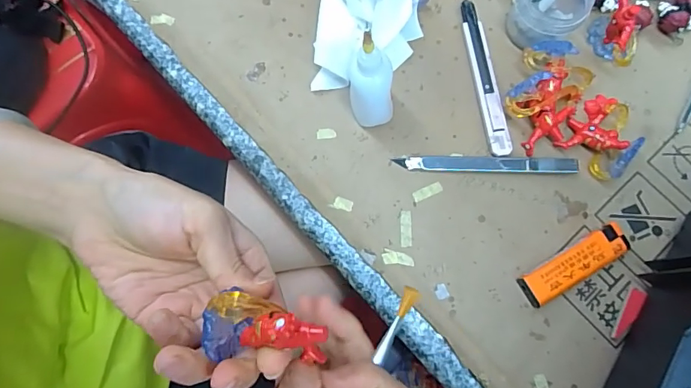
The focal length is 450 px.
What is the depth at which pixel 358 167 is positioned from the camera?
1.115 feet

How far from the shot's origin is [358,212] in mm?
333

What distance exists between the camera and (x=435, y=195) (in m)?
0.33

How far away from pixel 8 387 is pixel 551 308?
34.4 centimetres

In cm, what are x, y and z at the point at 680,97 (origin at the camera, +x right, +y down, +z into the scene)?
(26.4, -7.6, 34.9)

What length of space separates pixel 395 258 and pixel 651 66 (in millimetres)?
260

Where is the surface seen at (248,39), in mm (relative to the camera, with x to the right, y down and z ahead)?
(-79, -126, 366)

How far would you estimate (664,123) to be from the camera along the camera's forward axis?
0.35 meters

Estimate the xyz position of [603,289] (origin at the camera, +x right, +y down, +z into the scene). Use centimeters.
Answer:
(18.3, 6.7, 32.1)

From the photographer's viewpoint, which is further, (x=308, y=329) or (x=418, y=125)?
(x=418, y=125)

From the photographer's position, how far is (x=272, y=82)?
0.36 metres

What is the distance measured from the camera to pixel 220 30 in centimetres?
36.8

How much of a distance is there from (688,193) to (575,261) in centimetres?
11.1

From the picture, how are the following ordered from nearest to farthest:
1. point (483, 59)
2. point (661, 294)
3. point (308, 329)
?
point (308, 329)
point (661, 294)
point (483, 59)

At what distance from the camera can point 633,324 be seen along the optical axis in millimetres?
313

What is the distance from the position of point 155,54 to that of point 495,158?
11.29 inches

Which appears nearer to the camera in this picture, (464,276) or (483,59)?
(464,276)

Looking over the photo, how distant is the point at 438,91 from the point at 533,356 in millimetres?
203

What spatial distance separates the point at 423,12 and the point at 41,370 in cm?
38.3

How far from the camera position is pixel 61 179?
24.4 cm

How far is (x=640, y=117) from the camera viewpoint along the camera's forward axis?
348 millimetres

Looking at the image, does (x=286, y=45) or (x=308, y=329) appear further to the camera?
(x=286, y=45)

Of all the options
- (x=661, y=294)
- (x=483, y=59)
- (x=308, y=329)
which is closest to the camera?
(x=308, y=329)
